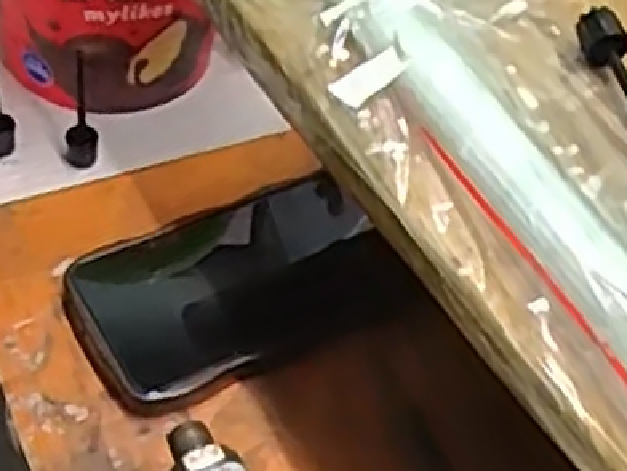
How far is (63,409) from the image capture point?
419 mm

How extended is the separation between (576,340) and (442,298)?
4.2 cm

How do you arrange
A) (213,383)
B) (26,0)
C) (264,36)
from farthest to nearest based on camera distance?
(26,0) → (213,383) → (264,36)

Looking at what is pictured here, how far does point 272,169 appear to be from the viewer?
505mm

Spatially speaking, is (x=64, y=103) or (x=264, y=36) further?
(x=64, y=103)

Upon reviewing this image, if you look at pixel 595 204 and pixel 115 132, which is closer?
pixel 595 204

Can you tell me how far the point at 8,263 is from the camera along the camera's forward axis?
0.460 metres

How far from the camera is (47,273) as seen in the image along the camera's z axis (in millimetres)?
458

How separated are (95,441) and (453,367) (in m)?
0.145

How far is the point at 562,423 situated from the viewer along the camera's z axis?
0.929 feet

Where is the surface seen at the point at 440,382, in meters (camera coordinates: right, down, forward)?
(0.051, 0.059, 0.448)

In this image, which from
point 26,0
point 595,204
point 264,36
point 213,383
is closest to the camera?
point 595,204

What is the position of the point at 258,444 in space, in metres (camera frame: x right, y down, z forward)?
(-0.021, 0.079, 0.418)

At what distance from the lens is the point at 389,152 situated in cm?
34.1

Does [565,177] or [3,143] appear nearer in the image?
[565,177]

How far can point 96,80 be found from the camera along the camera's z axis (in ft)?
1.696

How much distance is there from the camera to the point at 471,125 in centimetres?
33.2

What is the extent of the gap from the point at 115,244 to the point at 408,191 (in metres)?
0.179

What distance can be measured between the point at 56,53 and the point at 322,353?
187 mm

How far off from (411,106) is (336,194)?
1.093ft

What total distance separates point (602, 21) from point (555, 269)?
0.109m

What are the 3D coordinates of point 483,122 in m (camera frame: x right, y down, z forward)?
(0.051, -0.034, 0.333)

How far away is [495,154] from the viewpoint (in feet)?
1.067
